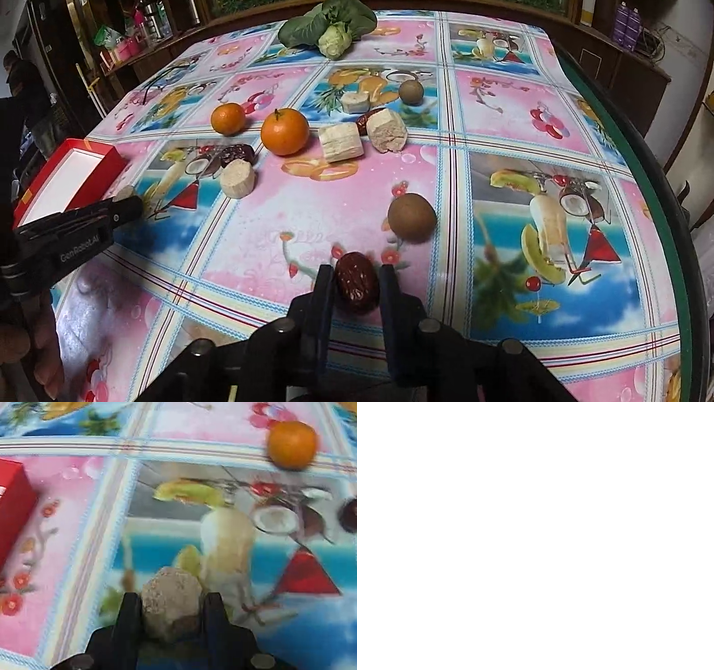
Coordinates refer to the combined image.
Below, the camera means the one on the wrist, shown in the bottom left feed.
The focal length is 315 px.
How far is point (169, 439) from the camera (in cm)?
20.3
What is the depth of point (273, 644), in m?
0.118
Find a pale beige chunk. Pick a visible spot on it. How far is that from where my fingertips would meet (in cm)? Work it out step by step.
Where the fingertips would meet: pixel (171, 602), depth ~ 13.1 cm
Pale beige chunk: pixel (171, 605), depth ~ 11.2 cm
Ahead = object depth - fingertip depth = 11.2 - 13.1 = -1.9 cm
Right of the fingertips ~ 0.0 cm
Down from the fingertips ~ -0.4 cm
Distance = sqrt(ahead**2 + right**2 + down**2) = sqrt((-1.9)**2 + 0.0**2 + (-0.4)**2) = 1.9 cm
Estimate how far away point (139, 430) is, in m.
0.211
